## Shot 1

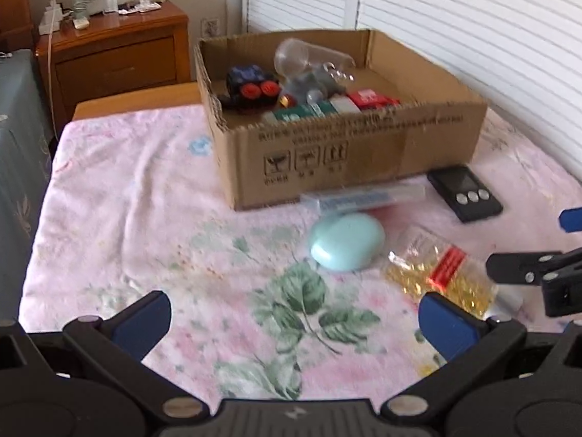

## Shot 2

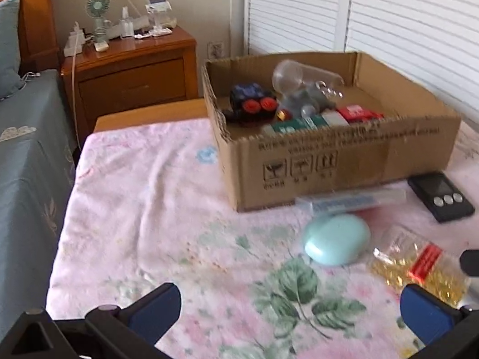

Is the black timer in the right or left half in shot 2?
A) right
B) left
A) right
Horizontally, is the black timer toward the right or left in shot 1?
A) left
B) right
B) right
